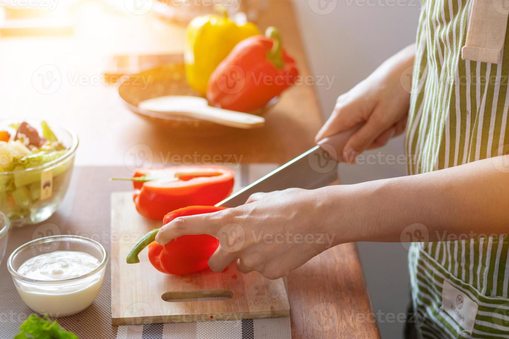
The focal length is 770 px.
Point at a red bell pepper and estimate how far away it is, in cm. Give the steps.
Pixel: (179, 187)
Edge pixels: (112, 179), (233, 180)
Apparent size = √((233 − 112)² + (180 − 179)²) = 121 px
Physical size ≈ 14.2 cm
Depth = focal length × physical size ÷ apparent size = 770 × 14.2 ÷ 121 = 90.4 cm
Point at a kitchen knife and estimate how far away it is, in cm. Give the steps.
Pixel: (299, 170)
Edge pixels: (217, 205), (360, 125)
Apparent size = √((360 − 217)² + (205 − 125)²) = 164 px
Physical size ≈ 19.4 cm
Depth = focal length × physical size ÷ apparent size = 770 × 19.4 ÷ 164 = 91.1 cm
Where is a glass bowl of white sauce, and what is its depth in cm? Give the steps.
Pixel: (58, 274)
Edge pixels: (12, 278), (105, 268)
Apparent size = √((105 − 12)² + (278 − 268)²) = 94 px
Physical size ≈ 9.4 cm
Depth = focal length × physical size ÷ apparent size = 770 × 9.4 ÷ 94 = 77.0 cm
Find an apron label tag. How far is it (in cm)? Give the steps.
Pixel: (459, 306)
Edge pixels: (444, 280), (473, 328)
Apparent size = √((473 − 444)² + (328 − 280)²) = 56 px
Physical size ≈ 6.3 cm
Depth = focal length × physical size ÷ apparent size = 770 × 6.3 ÷ 56 = 86.6 cm
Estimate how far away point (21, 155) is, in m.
0.86
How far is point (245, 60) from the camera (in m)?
1.15
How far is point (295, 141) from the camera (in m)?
1.12
